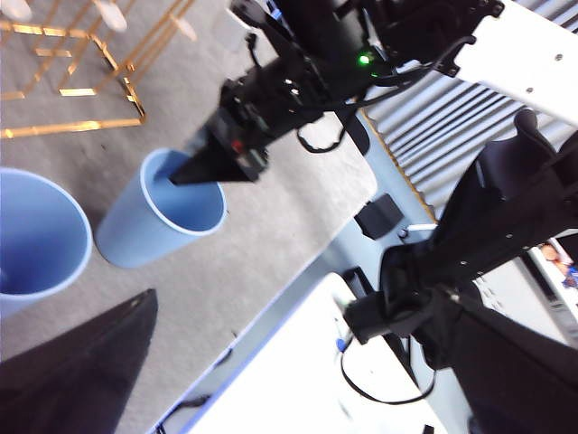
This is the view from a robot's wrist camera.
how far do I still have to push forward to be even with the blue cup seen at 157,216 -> 18.6 cm
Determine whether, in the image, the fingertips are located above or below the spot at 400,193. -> below
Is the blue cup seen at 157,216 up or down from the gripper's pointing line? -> down
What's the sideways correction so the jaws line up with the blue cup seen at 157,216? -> 10.8 cm to the left
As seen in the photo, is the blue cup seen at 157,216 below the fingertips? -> no
